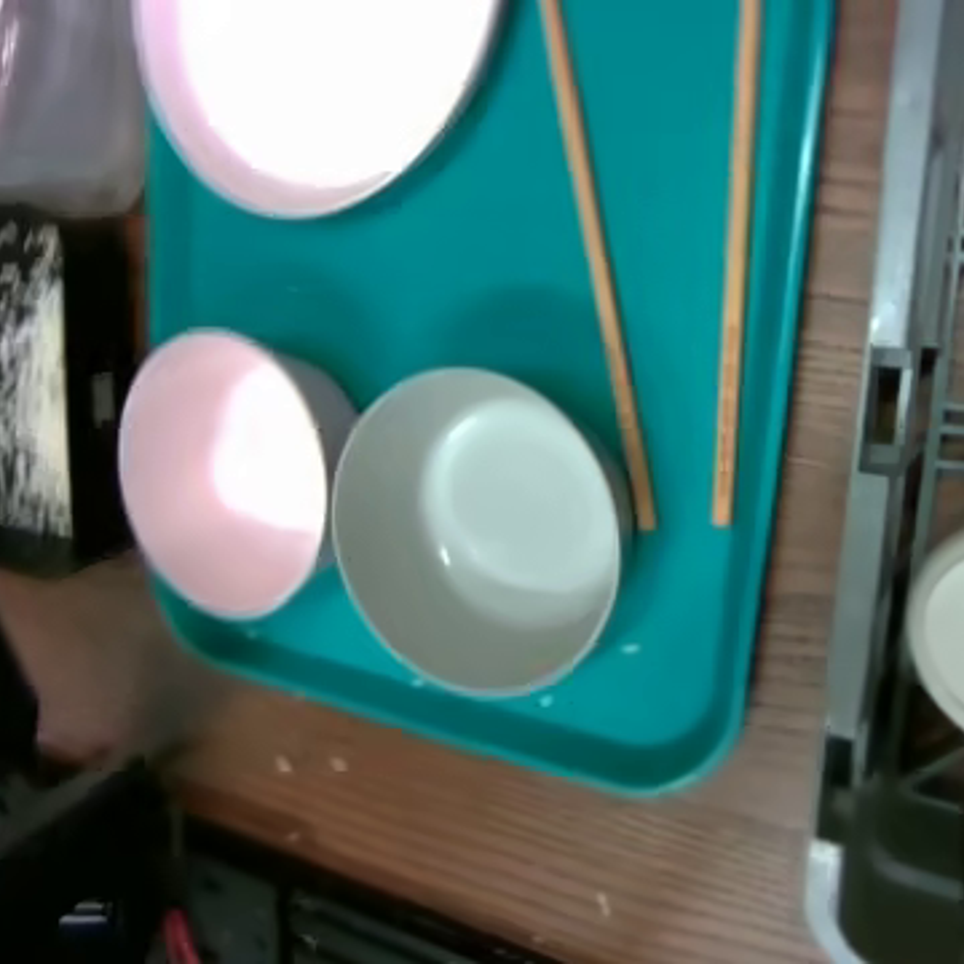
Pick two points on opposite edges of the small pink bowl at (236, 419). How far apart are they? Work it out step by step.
Actual span ≈ 11.7 cm
Opposite edges: (205, 609), (251, 345)
Apparent span = sqrt((251 - 205)^2 + (609 - 345)^2) = 268 px
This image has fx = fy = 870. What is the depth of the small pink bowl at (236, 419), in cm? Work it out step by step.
Distance = focal length * actual span / apparent span = 870 * 11.7 / 268 = 38.0 cm
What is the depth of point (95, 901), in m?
0.081
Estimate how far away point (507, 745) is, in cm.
36.0
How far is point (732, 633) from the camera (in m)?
0.316
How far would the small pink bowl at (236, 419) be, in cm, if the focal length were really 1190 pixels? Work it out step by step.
Distance = focal length * actual span / apparent span = 1190 * 11.7 / 268 = 52.0 cm
